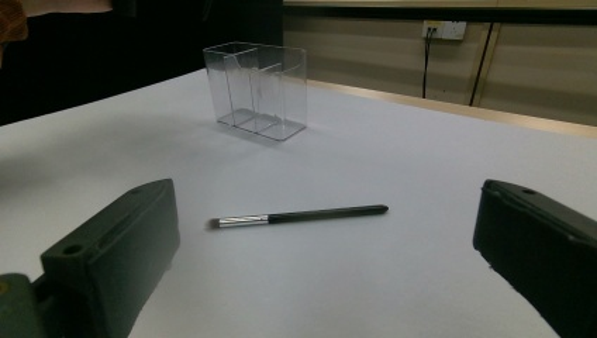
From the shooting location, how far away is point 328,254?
0.226 meters

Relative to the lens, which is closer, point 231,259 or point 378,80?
point 231,259

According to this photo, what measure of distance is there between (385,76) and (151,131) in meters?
1.354

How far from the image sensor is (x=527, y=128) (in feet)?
1.255

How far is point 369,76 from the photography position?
1.588m

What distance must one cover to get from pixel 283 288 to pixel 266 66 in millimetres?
298

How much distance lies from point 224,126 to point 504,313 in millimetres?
366

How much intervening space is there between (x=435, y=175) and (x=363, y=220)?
10.3 cm

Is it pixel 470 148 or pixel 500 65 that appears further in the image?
pixel 500 65

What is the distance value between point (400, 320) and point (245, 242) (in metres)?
0.121

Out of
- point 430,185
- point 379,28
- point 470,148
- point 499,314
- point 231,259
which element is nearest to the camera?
point 499,314

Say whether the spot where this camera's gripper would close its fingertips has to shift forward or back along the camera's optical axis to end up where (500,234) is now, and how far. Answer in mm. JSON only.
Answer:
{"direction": "back", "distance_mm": 32}

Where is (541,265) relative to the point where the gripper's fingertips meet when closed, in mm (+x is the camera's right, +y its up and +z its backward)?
(46, -15, 44)

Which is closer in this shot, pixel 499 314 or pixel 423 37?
pixel 499 314

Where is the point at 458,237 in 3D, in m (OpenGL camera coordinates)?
(0.122, -0.053, -0.233)

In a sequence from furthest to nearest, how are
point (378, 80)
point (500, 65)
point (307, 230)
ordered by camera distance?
point (378, 80)
point (500, 65)
point (307, 230)

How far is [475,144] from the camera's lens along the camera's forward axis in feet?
1.161

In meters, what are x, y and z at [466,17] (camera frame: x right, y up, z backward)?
(0.520, 0.466, -0.937)

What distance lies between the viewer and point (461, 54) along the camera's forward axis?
1319 mm

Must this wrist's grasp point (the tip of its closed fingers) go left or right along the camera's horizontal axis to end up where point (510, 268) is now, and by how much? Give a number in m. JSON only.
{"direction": "right", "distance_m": 0.046}

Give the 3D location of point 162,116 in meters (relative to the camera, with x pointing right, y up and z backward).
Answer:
(-0.210, 0.081, -0.473)

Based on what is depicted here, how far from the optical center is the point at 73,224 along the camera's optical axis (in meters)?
0.266

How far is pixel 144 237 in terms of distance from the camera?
2.82 inches

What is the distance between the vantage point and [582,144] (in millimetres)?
342

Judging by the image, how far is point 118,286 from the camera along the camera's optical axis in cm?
6.3

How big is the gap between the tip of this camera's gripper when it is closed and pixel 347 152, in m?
0.244

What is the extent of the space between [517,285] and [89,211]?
32.1 centimetres
